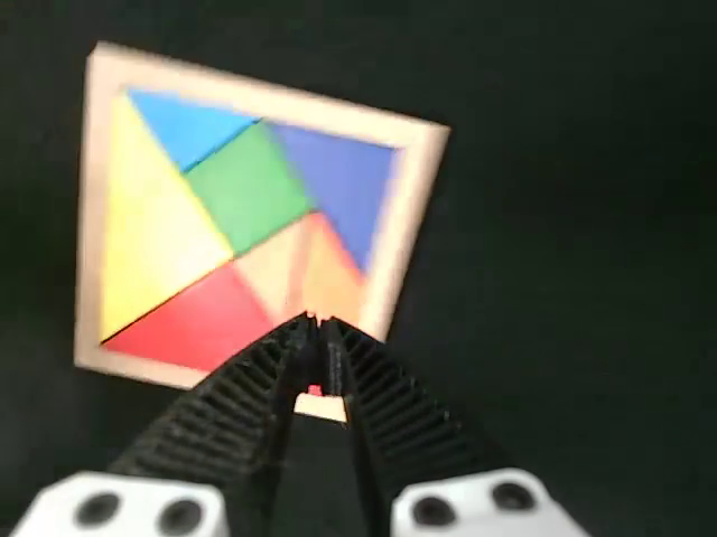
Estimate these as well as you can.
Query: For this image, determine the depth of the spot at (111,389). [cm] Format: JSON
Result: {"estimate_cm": 22.4}
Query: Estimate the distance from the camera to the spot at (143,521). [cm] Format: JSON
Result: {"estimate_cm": 7.1}
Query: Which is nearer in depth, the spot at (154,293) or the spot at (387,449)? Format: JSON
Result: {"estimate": "spot at (387,449)"}
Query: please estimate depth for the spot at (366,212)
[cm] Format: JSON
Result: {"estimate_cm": 18.6}
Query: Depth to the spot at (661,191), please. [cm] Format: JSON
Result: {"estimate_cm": 18.0}
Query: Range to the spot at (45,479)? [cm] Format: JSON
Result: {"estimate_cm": 24.3}
